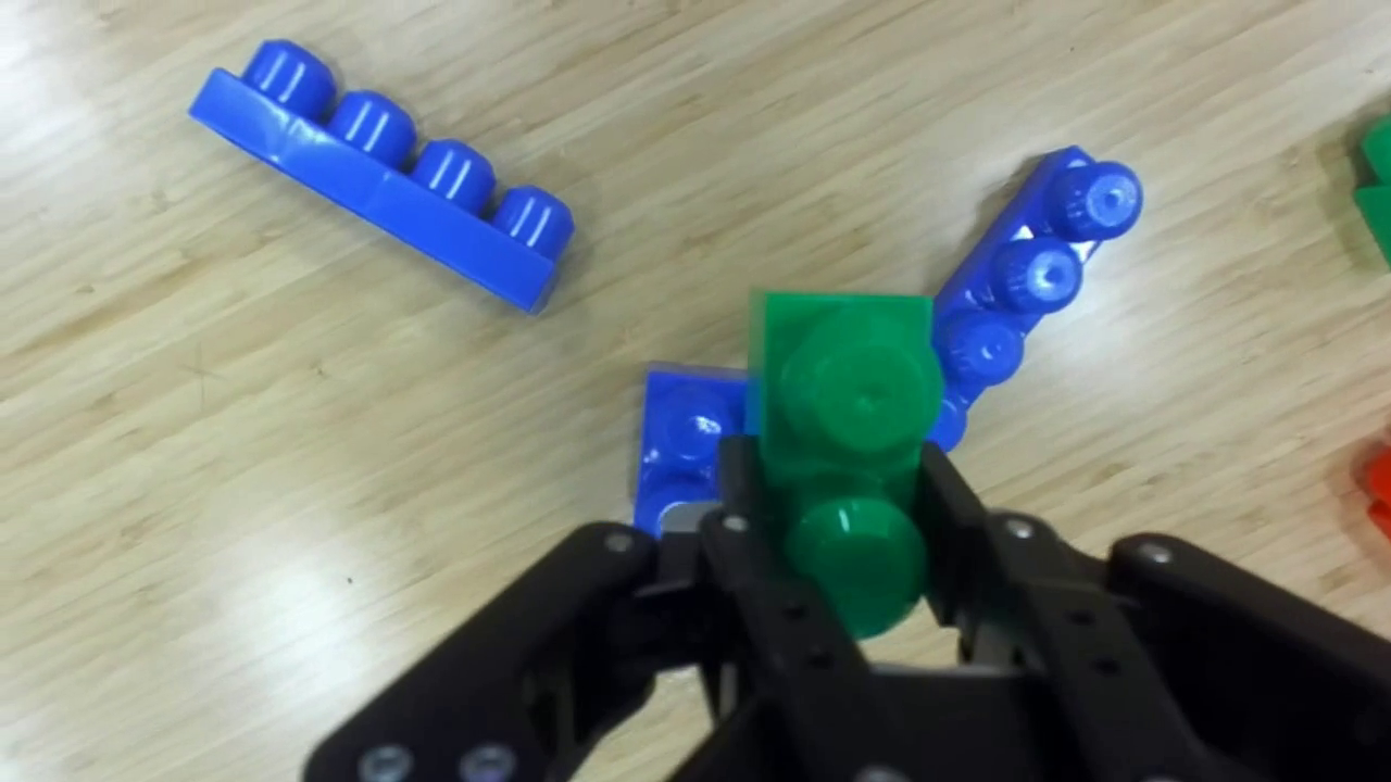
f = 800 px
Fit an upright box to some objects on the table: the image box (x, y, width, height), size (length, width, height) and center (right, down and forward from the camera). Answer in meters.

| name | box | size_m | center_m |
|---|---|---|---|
| blue toy block | [189, 40, 385, 274] | [0.127, 0.039, 0.032] | [-0.101, -0.076, 0.279] |

